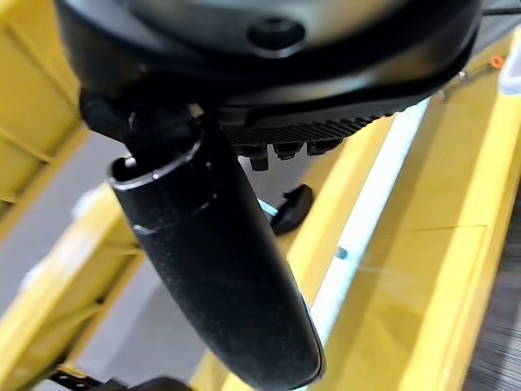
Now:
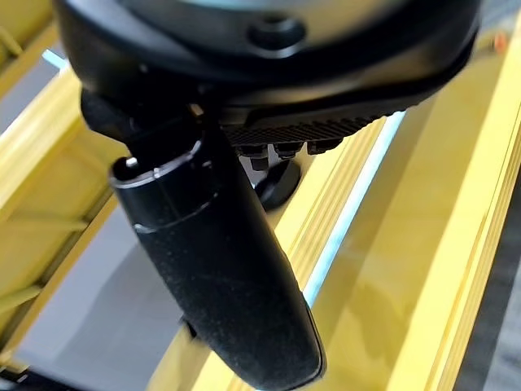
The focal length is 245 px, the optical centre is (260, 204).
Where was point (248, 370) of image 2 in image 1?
on the gripper
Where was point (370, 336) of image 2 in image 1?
[391, 345]
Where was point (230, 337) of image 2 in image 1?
on the gripper
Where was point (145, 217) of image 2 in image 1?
on the gripper
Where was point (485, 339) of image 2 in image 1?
[502, 345]
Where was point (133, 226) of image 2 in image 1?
on the gripper
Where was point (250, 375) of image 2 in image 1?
on the gripper
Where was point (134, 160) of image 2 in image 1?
on the gripper
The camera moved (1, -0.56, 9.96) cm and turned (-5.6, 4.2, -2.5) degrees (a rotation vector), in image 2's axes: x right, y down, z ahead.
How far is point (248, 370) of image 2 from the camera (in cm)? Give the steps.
Same point in image 1: it moves with the camera, so can't triangulate
Estimated depth ~ 8.8 cm
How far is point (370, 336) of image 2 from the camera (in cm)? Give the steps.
Same point in image 1: (391, 345)
Lens distortion: small
Without the rotation = (391, 345) rotated by (5.6, -4.2, 2.5) degrees = (358, 315)
Disparity in y = 315 - 336 = -21 px
Pixels from centre = 315 - 204 = 111 px
Depth = (focal length * move down - pixels from centre * move ahead) / disparity = (245 * (-0.56) - 111 * 9.96) / (-21) = (-137.2 - 1105.56) / (-21) = -1242.76 / (-21) = 59.2 cm
